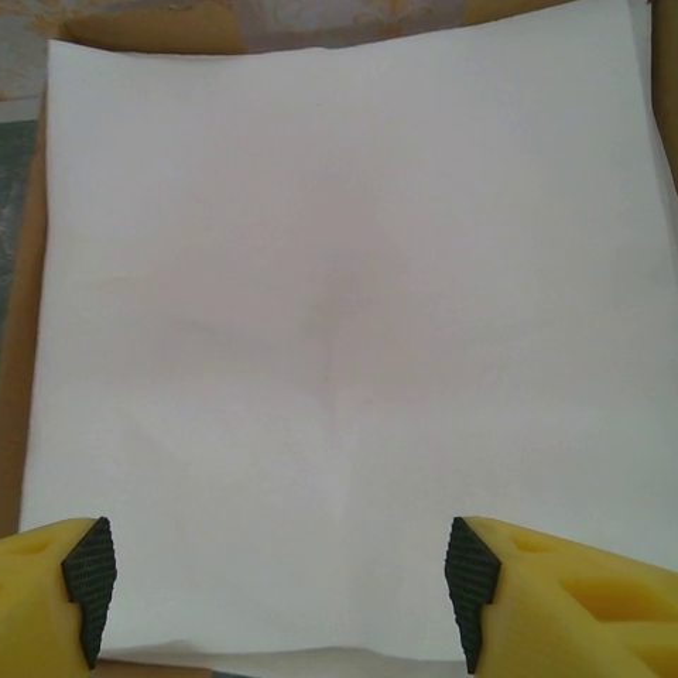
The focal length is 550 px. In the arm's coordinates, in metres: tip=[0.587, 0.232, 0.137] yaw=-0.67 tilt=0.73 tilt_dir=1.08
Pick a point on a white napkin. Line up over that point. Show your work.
White napkin: pixel (363, 295)
Going straight down, the gripper lands at: (313, 517)
Gap right in the image ≈ 0.016 m
Gap up in the image ≈ 0.066 m
Image right, in the arm's axes = (cos(yaw), sin(yaw)) = (cos(-0.67), sin(-0.67)) = (0.784, -0.621)
Image up, in the arm's axes = (-sin(yaw), cos(yaw)) = (0.621, 0.784)
Move = gap right × image right + gap up × image up = 0.016 × (0.784, -0.621) + 0.066 × (0.621, 0.784) = (0.054, 0.042) m
Goal = tip + move = (0.587, 0.232) + (0.054, 0.042) = (0.641, 0.274) m
Length of the move = √(0.054² + 0.042²) = 0.068 m
Lined up to begin with (within 0.02 m)? 0.068 ≥ 0.02, so no
